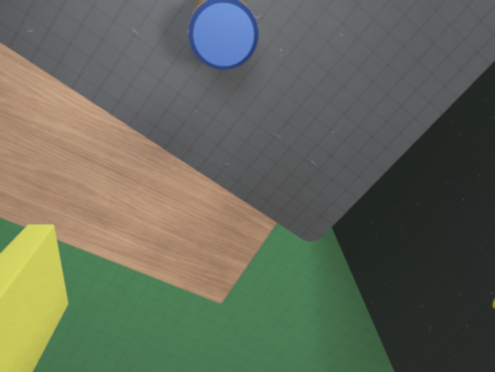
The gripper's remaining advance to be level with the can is 27 cm.
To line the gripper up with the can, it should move 2 cm to the left and 2 cm up.
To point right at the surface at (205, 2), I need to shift 3 cm to the left and 4 cm up.
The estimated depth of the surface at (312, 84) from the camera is 49 cm.
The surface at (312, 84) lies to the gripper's right.
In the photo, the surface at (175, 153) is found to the left of the gripper.
